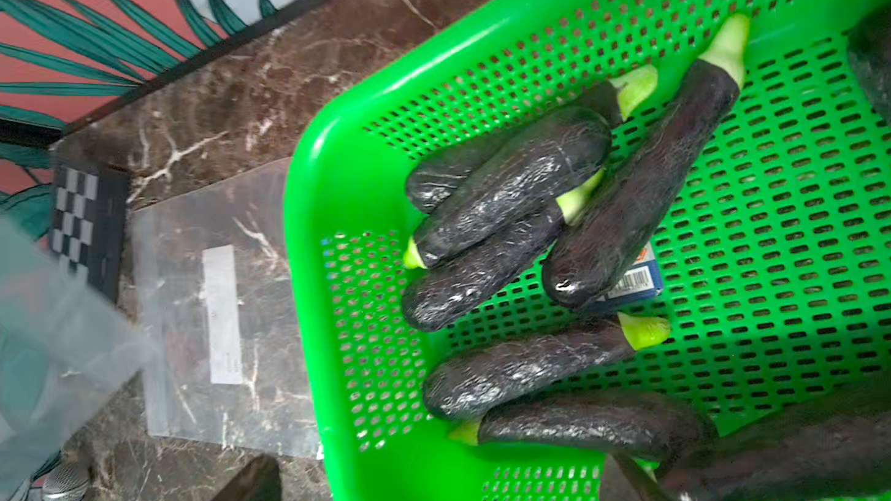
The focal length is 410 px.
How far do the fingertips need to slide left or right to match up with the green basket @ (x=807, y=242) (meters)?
right 0.188 meters
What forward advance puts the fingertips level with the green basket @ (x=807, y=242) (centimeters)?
12.7 centimeters
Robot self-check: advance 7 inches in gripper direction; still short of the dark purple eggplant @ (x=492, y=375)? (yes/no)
no
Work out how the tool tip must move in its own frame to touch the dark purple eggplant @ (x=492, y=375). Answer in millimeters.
right 33 millimeters / down 96 millimeters / forward 131 millimeters
